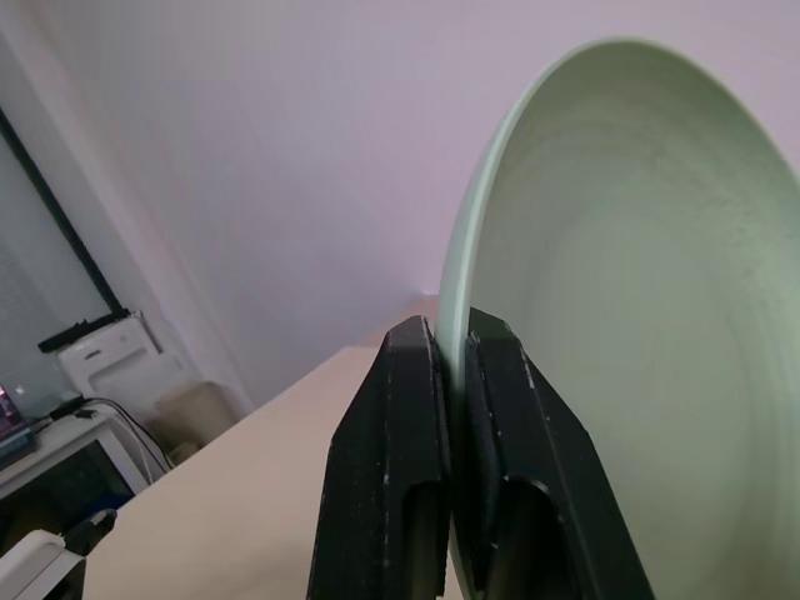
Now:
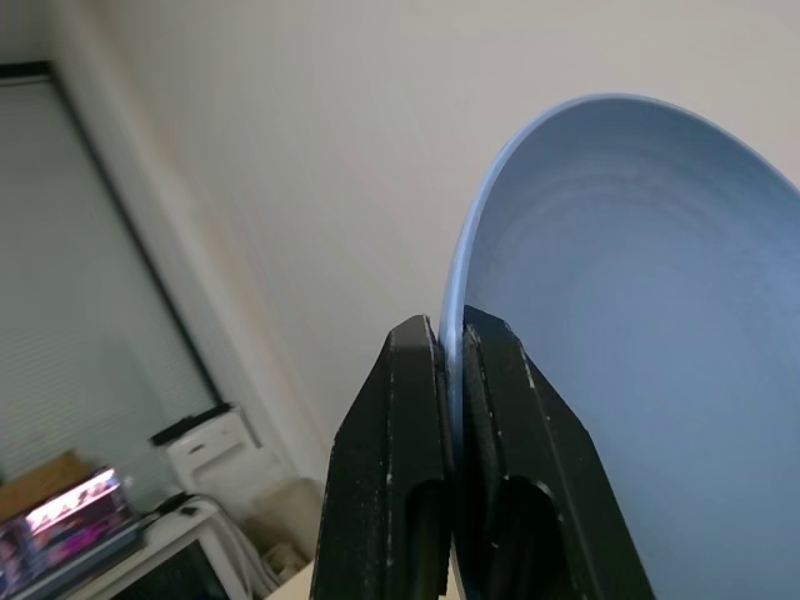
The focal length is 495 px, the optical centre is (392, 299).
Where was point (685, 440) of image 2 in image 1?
hidden
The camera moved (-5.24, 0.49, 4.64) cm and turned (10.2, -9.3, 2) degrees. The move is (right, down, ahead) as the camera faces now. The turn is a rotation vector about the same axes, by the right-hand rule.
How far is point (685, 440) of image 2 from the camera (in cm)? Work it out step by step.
Same point in image 1: hidden, so can't triangulate
Depth ~ 14.1 cm
